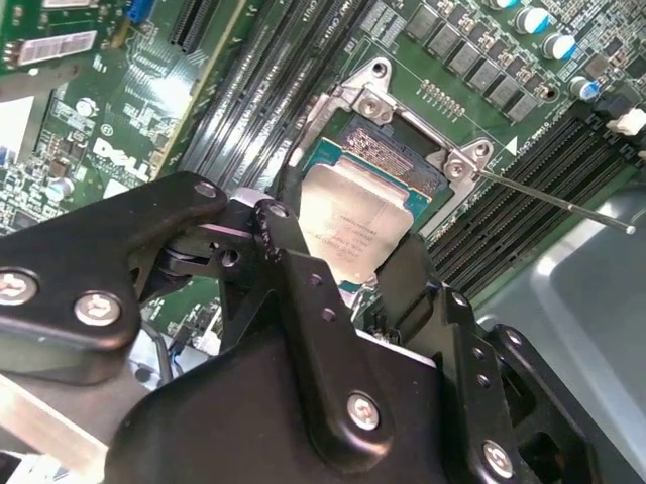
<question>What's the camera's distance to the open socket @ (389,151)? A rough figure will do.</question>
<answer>Approximately 17 centimeters</answer>
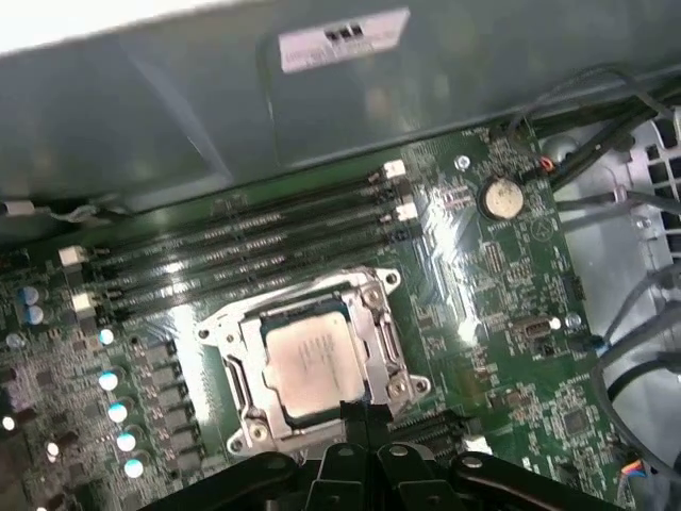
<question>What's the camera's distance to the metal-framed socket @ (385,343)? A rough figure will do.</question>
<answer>Approximately 21 centimeters</answer>
